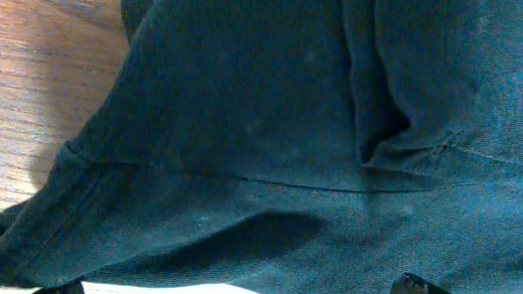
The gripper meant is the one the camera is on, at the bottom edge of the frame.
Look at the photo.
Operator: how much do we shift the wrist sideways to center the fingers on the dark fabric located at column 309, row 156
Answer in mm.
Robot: 25 millimetres to the right
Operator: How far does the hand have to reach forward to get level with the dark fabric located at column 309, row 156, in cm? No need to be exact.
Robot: 3 centimetres
